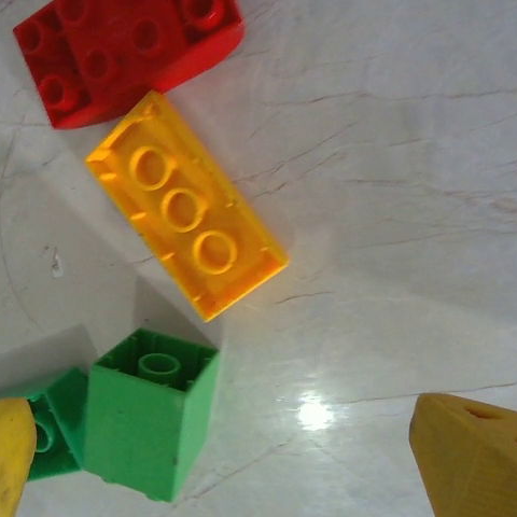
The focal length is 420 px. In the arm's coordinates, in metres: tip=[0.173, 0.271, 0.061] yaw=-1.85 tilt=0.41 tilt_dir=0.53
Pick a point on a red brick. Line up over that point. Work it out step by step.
Red brick: at (124, 49)
Where the gripper would land: (267, 339)
Gap right in the image ≈ -0.035 m
Gap up in the image ≈ 0.087 m
Image right, in the arm's axes = (cos(yaw), sin(yaw)) = (cos(-1.85), sin(-1.85)) = (-0.276, -0.961)
Image up, in the arm's axes = (-sin(yaw), cos(yaw)) = (0.961, -0.276)
Move = gap right * image right + gap up * image up = -0.035 * (-0.276, -0.961) + 0.087 * (0.961, -0.276) = (0.093, 0.010) m
New position = tip + move = (0.173, 0.271) + (0.093, 0.010) = (0.266, 0.281) m
Distance to move = sqrt(0.093^2 + 0.010^2) = 0.094 m
Lined up before moving (within 0.02 m)? 0.094 >= 0.02, so no
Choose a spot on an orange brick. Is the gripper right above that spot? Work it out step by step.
Orange brick: at (189, 206)
Where the gripper would land: (267, 339)
Gap right in the image ≈ -0.023 m
Gap up in the image ≈ 0.043 m
Image right, in the arm's axes = (cos(yaw), sin(yaw)) = (cos(-1.85), sin(-1.85)) = (-0.276, -0.961)
Image up, in the arm's axes = (-sin(yaw), cos(yaw)) = (0.961, -0.276)
Move = gap right * image right + gap up * image up = -0.023 * (-0.276, -0.961) + 0.043 * (0.961, -0.276) = (0.048, 0.010) m
New position = tip + move = (0.173, 0.271) + (0.048, 0.010) = (0.221, 0.281) m
Distance to move = sqrt(0.048^2 + 0.010^2) = 0.049 m
Lined up (within 0.02 m)? 0.049 >= 0.02, so no
